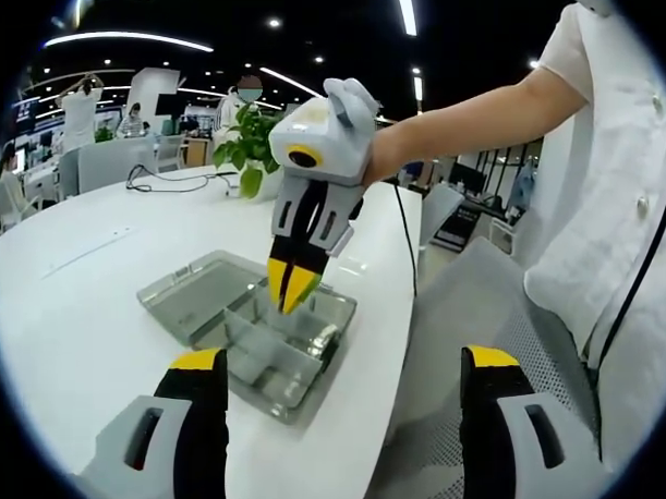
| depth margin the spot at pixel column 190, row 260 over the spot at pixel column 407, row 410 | 14.2 cm |
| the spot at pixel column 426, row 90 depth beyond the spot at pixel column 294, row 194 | 341.5 cm |
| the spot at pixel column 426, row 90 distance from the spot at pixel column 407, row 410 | 519.7 cm |
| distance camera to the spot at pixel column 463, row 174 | 288.6 cm |
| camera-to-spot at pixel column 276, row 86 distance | 430.6 cm |
